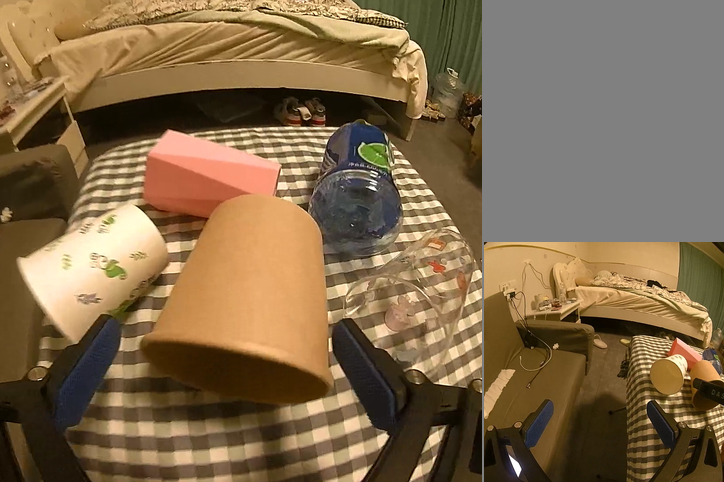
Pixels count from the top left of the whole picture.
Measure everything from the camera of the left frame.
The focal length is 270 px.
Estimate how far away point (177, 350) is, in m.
0.12
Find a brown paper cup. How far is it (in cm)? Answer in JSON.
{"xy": [249, 298], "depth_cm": 9.2}
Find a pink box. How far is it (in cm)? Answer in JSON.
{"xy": [209, 178], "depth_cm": 18.0}
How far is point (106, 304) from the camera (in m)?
0.13
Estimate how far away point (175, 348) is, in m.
0.12
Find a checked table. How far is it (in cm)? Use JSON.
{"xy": [227, 451], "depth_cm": 11.8}
